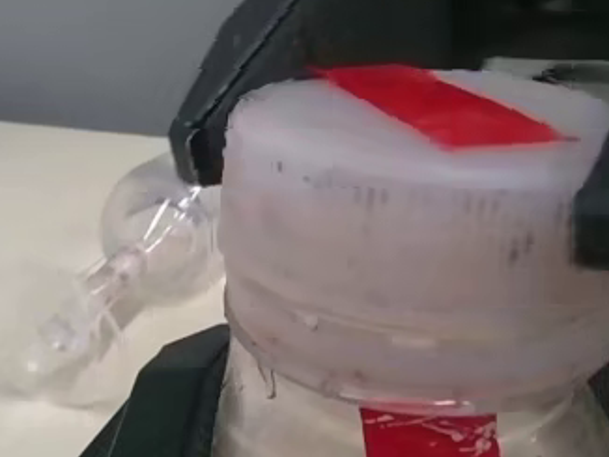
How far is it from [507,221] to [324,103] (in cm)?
2.3

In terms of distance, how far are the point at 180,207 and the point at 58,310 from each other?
0.08 meters

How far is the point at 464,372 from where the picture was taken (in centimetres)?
6.2

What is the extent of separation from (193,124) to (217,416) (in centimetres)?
3.1

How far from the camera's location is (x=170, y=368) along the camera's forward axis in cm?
7.4

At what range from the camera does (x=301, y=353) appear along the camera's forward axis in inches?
2.57

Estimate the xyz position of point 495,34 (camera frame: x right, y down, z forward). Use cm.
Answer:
(3.2, -3.2, 12.5)

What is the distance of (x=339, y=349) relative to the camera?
63 mm

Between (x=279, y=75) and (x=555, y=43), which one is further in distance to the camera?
(x=555, y=43)

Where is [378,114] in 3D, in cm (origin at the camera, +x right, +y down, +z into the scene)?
(0.7, -1.0, 6.9)

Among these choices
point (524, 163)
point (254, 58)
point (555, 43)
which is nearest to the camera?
point (524, 163)

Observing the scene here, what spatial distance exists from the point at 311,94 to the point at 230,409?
1.27 inches

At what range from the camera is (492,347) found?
0.06 meters

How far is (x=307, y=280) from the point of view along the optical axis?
6.2 centimetres

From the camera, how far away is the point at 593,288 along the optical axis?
62mm

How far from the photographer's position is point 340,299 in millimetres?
61

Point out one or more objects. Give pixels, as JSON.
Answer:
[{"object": "glass", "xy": [107, 278]}]

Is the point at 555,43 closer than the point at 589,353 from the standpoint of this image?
No
